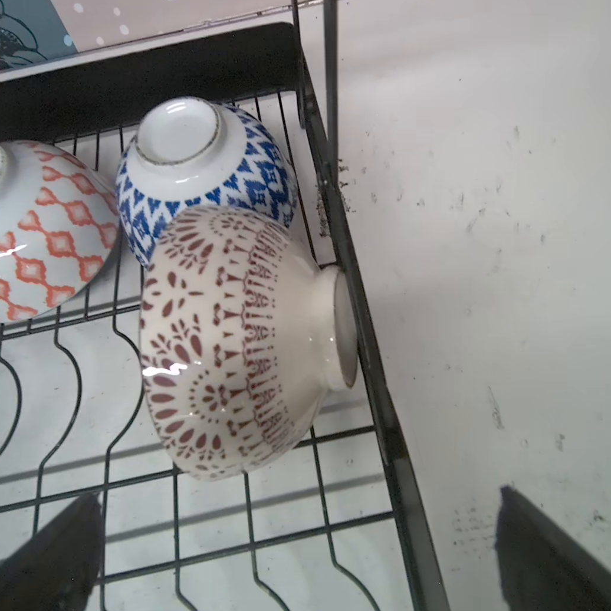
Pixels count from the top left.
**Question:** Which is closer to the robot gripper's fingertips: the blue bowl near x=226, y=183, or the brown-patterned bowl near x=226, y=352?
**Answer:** brown-patterned bowl

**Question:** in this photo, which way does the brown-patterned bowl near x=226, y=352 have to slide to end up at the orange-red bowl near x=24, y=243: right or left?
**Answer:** left

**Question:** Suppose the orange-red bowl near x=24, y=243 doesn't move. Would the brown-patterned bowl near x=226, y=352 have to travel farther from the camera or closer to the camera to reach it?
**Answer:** farther

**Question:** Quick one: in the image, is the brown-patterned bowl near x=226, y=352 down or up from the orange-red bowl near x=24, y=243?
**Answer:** down

